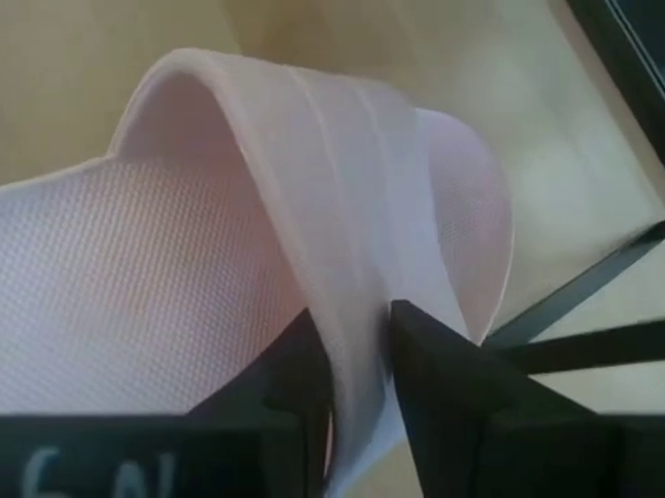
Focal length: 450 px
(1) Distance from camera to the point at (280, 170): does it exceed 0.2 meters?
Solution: no
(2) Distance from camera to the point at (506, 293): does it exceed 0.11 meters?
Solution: yes
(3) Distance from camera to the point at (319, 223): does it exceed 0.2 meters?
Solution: no
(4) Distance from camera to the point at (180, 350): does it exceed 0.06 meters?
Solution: yes
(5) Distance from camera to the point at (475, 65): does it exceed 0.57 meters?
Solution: no
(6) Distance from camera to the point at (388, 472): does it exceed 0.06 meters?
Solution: yes
